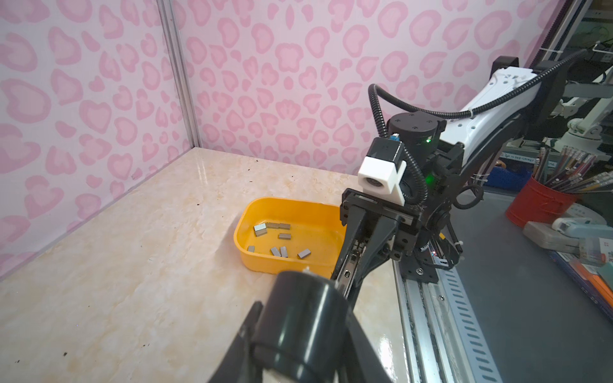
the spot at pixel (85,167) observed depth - 0.518 m
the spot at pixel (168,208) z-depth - 0.556 m
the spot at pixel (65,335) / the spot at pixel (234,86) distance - 0.697 m
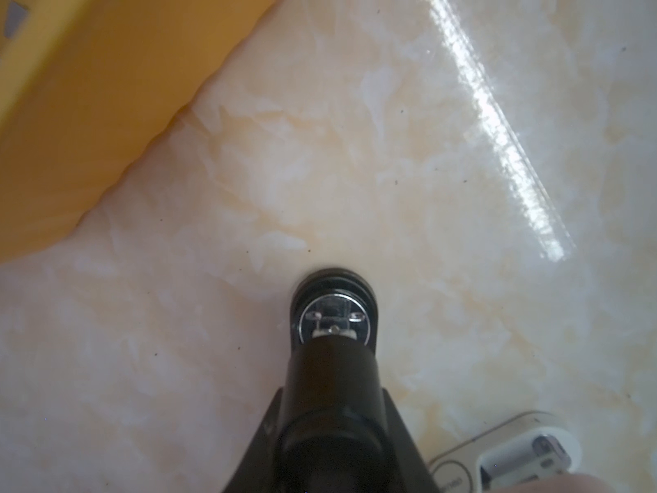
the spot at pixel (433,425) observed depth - 0.129 m
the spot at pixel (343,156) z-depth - 0.109 m
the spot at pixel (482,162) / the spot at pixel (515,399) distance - 0.098 m
